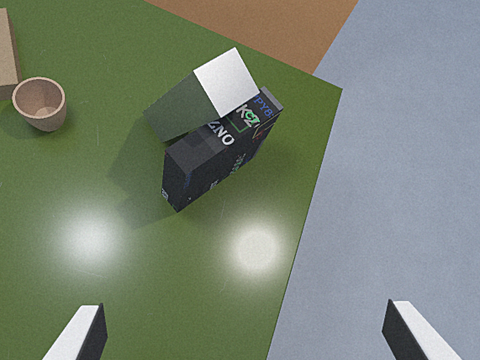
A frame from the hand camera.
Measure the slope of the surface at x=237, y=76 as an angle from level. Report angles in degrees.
~24 deg
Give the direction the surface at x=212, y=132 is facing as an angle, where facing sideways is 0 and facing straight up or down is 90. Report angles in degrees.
~90 deg
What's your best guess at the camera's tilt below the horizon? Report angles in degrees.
~65 deg
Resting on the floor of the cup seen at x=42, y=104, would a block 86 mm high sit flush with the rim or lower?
no
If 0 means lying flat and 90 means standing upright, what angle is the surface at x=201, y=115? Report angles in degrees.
~90 deg
